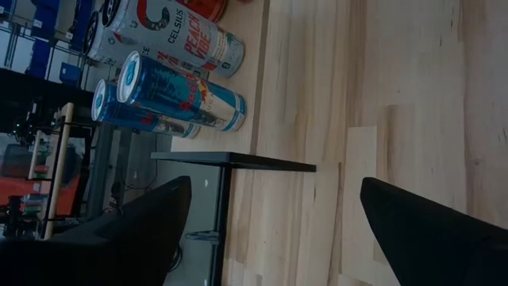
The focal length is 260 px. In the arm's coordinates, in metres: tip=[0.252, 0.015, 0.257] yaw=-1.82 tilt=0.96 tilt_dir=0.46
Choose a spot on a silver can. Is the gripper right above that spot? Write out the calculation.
Silver can: at (161, 24)
Going straight down, the gripper lands at: (424, 214)
Gap right in the image ≈ -0.137 m
Gap up in the image ≈ 0.178 m
Image right, in the arm's axes = (cos(yaw), sin(yaw)) = (cos(-1.82), sin(-1.82)) = (-0.247, -0.969)
Image up, in the arm's axes = (-sin(yaw), cos(yaw)) = (0.969, -0.247)
Move = gap right · image right + gap up · image up = -0.137 · (-0.247, -0.969) + 0.178 · (0.969, -0.247) = (0.206, 0.089) m
New position = tip + move = (0.252, 0.015) + (0.206, 0.089) = (0.458, 0.104) m
Distance to move = √(0.206² + 0.089²) = 0.224 m
Lined up (within 0.02 m)? 0.224 ≥ 0.02, so no
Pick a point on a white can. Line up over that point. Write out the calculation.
White can: at (108, 48)
Going straight down, the gripper lands at: (424, 214)
Gap right in the image ≈ -0.217 m
Gap up in the image ≈ 0.181 m
Image right, in the arm's axes = (cos(yaw), sin(yaw)) = (cos(-1.82), sin(-1.82)) = (-0.247, -0.969)
Image up, in the arm's axes = (-sin(yaw), cos(yaw)) = (0.969, -0.247)
Move = gap right · image right + gap up · image up = -0.217 · (-0.247, -0.969) + 0.181 · (0.969, -0.247) = (0.229, 0.166) m
New position = tip + move = (0.252, 0.015) + (0.229, 0.166) = (0.481, 0.181) m
Distance to move = √(0.229² + 0.166²) = 0.283 m
Lined up to begin with (within 0.02 m)? 0.283 ≥ 0.02, so no
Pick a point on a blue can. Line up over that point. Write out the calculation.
Blue can: at (178, 95)
Going straight down, the gripper lands at: (424, 214)
Gap right in the image ≈ -0.139 m
Gap up in the image ≈ 0.109 m
Image right, in the arm's axes = (cos(yaw), sin(yaw)) = (cos(-1.82), sin(-1.82)) = (-0.247, -0.969)
Image up, in the arm's axes = (-sin(yaw), cos(yaw)) = (0.969, -0.247)
Move = gap right · image right + gap up · image up = -0.139 · (-0.247, -0.969) + 0.109 · (0.969, -0.247) = (0.140, 0.108) m
New position = tip + move = (0.252, 0.015) + (0.140, 0.108) = (0.392, 0.123) m
Distance to move = √(0.140² + 0.108²) = 0.177 m
Lined up to begin with (within 0.02 m)? 0.177 ≥ 0.02, so no
